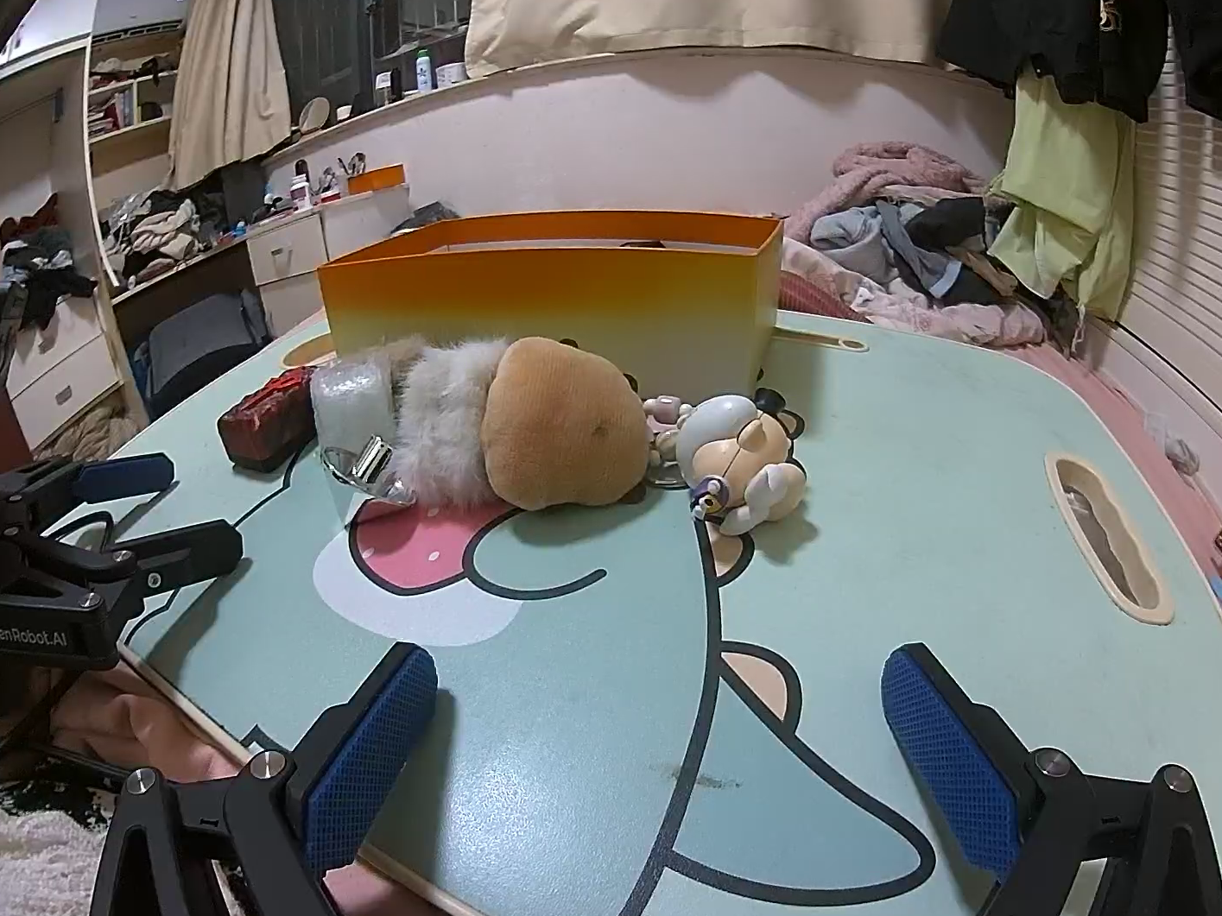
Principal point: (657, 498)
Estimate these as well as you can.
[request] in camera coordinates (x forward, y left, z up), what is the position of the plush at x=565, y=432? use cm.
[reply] (16.5, 2.9, 2.3)
